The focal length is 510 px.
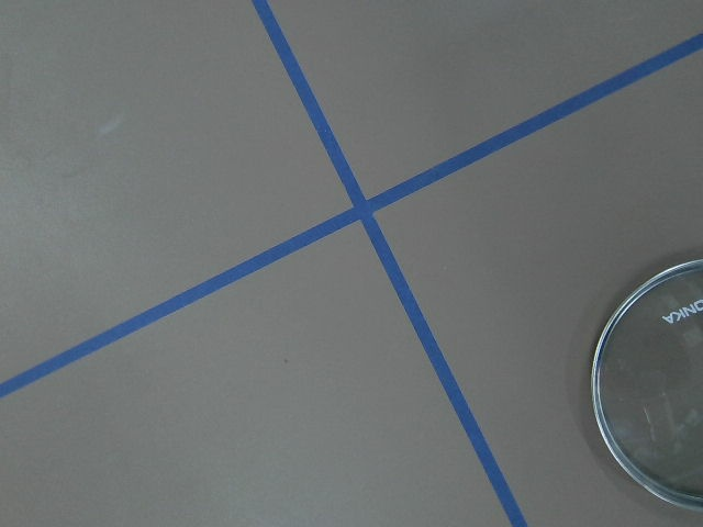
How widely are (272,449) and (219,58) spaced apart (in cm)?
29.2

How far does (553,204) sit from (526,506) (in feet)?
0.710

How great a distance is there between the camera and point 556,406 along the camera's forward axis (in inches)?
14.25

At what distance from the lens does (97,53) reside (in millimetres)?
385

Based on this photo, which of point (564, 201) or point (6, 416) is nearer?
point (564, 201)

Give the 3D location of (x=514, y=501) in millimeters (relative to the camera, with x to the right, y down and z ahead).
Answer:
(117, 169, 364)

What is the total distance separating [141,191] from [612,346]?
1.179 ft

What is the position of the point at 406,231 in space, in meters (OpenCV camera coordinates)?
(0.040, -0.025, 0.369)

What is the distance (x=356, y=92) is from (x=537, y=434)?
0.278 m

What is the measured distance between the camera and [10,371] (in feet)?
1.280

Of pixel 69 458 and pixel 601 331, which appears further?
pixel 69 458

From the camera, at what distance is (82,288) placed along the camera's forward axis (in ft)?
1.267

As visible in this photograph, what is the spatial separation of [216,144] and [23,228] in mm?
164

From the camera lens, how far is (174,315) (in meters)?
0.381

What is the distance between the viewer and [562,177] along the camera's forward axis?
36.1cm

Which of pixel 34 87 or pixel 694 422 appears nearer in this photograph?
pixel 694 422

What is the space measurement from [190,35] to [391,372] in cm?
29.1

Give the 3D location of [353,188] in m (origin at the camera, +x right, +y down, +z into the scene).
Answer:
(0.001, -0.057, 0.372)

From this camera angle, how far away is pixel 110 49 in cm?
38.4

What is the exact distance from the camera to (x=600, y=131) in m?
0.359

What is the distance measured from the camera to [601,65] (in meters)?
0.359
